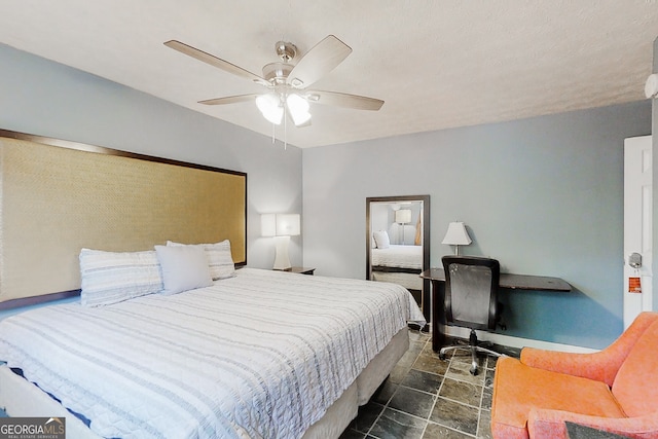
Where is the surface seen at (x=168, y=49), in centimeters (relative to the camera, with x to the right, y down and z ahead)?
(-106, -112, 192)

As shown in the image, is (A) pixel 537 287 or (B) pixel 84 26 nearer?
(B) pixel 84 26

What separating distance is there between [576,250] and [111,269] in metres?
4.10

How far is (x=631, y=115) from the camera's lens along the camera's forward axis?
274 cm

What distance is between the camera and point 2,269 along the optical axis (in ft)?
5.96

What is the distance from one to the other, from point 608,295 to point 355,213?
2801 millimetres

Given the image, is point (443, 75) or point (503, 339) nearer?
point (443, 75)

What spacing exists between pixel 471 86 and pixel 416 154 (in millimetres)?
1305

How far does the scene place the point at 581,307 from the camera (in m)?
2.92

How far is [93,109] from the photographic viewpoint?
2268 mm

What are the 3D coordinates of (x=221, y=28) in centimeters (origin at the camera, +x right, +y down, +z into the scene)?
(-63, -111, 170)

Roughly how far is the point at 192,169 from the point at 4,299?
1.64 metres

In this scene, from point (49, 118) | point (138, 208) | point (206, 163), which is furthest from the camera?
point (206, 163)

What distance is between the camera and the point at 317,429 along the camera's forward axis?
137cm

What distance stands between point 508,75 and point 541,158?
1.27m

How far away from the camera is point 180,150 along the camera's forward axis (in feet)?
9.50

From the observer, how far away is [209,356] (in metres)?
1.18

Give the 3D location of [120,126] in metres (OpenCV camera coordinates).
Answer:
(-1.73, -0.77, 2.43)

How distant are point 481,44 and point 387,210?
7.52 feet

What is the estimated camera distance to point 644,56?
1.99 m

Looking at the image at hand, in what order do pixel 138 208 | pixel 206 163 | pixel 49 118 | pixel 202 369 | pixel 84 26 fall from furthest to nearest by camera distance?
pixel 206 163 > pixel 138 208 > pixel 49 118 > pixel 84 26 > pixel 202 369

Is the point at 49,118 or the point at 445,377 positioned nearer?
the point at 49,118

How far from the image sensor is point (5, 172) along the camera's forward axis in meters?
1.83
